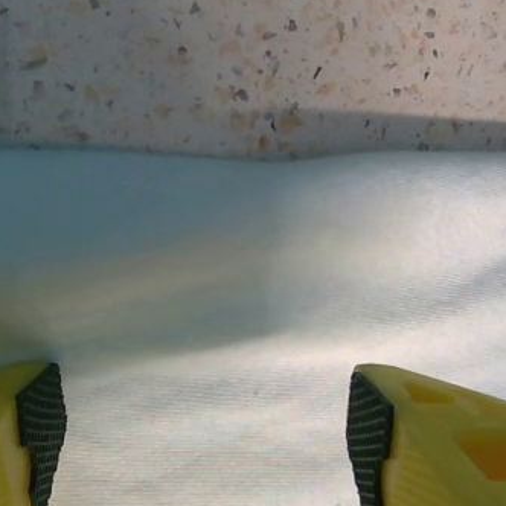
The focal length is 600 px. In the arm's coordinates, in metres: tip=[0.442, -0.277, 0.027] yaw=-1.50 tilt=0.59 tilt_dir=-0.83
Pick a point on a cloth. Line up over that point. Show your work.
Cloth: at (208, 299)
Where the gripper would land: (173, 368)
Gap right in the image ~ 0.007 m
Gap up in the image ~ 0.012 m
Image right, in the arm's axes = (cos(yaw), sin(yaw)) = (cos(-1.50), sin(-1.50)) = (0.071, -0.997)
Image up, in the arm's axes = (-sin(yaw), cos(yaw)) = (0.997, 0.071)
Move = gap right * image right + gap up * image up = 0.007 * (0.071, -0.997) + 0.012 * (0.997, 0.071) = (0.012, -0.006) m
Goal = tip + move = (0.442, -0.277) + (0.012, -0.006) = (0.454, -0.283) m
Length of the move = sqrt(0.012**2 + (-0.006)**2) = 0.013 m
Lined up already (within 0.02 m)? 0.013 < 0.02, so yes
